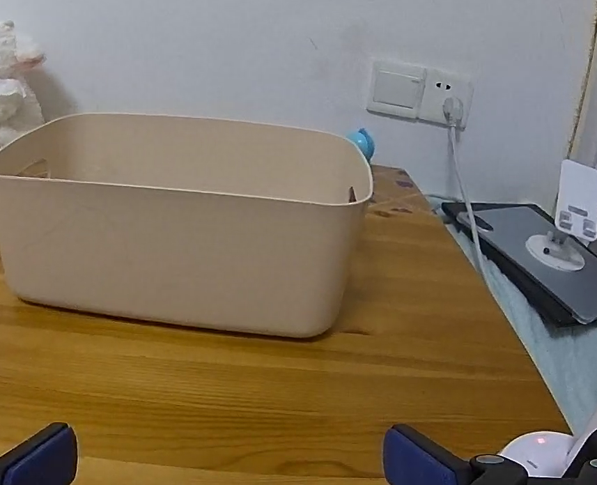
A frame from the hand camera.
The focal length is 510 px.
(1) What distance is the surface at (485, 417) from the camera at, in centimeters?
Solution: 34.5 cm from the camera.
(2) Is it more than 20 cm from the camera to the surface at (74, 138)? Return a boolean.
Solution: True
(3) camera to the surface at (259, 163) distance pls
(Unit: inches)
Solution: It's about 20.5 in away.
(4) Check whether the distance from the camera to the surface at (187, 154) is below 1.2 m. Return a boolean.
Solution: True
